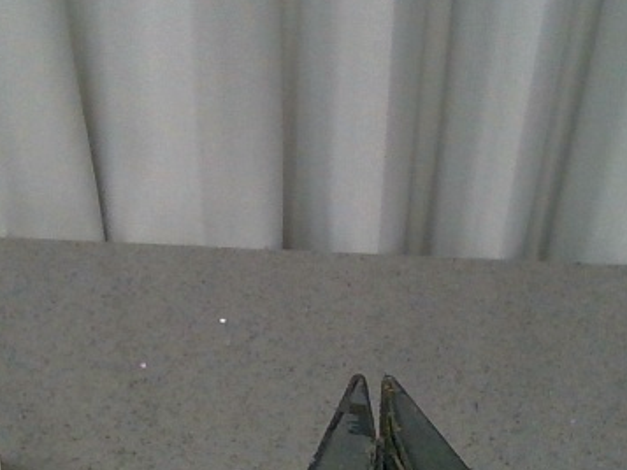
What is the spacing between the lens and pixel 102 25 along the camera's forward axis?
572mm

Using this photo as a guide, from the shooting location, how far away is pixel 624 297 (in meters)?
0.611

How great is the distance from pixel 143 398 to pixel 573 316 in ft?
1.162

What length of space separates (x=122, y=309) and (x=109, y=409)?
0.376ft

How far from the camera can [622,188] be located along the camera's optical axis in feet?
2.135

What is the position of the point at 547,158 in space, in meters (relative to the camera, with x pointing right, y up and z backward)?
(0.218, 0.071, -0.657)

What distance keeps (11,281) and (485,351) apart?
0.408 meters

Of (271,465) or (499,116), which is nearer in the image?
(271,465)

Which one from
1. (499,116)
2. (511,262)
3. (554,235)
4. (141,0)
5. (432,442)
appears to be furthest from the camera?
(554,235)

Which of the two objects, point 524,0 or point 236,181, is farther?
point 236,181

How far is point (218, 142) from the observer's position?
2.002 ft

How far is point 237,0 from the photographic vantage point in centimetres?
55.1

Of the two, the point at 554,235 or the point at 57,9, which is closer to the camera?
the point at 57,9

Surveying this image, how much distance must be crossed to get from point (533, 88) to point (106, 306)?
40.2 cm

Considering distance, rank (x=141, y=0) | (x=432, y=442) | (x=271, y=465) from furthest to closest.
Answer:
(x=141, y=0) → (x=271, y=465) → (x=432, y=442)

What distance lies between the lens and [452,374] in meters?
0.522

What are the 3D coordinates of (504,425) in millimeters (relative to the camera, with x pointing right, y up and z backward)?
(131, -131, -481)

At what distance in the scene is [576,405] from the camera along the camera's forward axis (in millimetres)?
498

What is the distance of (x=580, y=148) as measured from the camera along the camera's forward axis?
0.664 metres

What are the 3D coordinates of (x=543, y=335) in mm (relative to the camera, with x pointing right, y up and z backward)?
(184, -81, -564)

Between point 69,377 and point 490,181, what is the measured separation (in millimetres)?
401

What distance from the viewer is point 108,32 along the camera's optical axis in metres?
0.573

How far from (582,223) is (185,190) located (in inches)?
15.19
